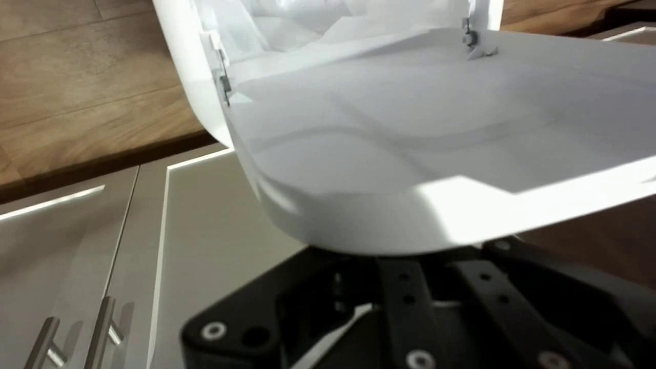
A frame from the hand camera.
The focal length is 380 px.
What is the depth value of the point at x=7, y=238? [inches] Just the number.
23.4
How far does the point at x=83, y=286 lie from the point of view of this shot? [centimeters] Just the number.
45.0
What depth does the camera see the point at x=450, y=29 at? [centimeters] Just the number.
40.1
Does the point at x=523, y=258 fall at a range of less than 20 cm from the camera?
yep
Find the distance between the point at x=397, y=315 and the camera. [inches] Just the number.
3.3
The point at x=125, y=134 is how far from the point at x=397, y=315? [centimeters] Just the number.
92.6
